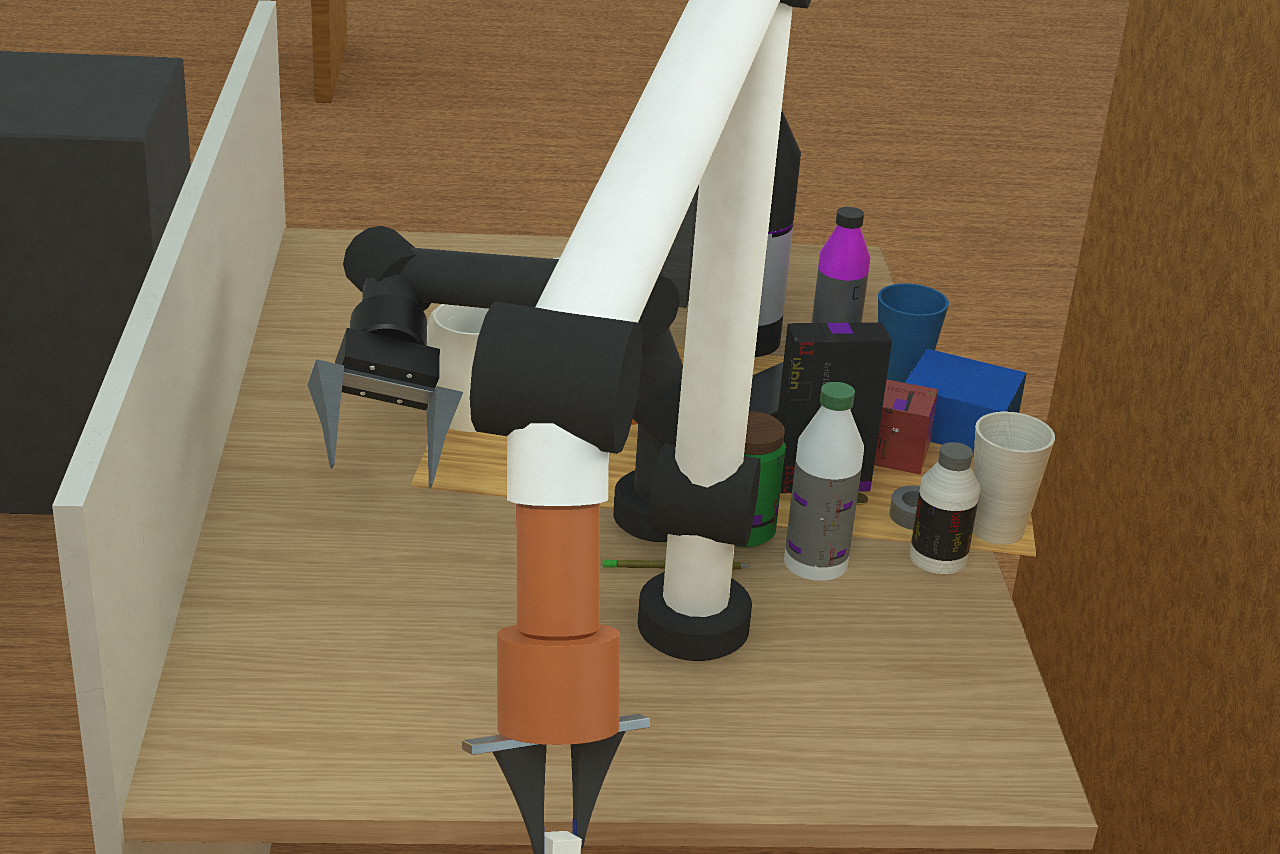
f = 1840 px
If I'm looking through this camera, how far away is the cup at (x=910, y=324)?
200 centimeters
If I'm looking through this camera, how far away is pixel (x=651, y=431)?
170 centimeters
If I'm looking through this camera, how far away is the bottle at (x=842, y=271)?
203 centimeters
